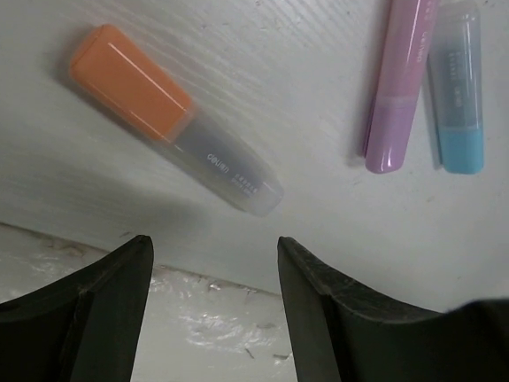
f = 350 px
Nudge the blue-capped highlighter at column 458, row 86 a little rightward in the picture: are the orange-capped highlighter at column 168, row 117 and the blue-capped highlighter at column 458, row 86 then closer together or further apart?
further apart
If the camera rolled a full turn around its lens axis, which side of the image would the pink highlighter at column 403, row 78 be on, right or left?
right
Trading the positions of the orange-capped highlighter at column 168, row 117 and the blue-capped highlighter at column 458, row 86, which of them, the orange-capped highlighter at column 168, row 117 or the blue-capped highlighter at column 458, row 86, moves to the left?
the blue-capped highlighter
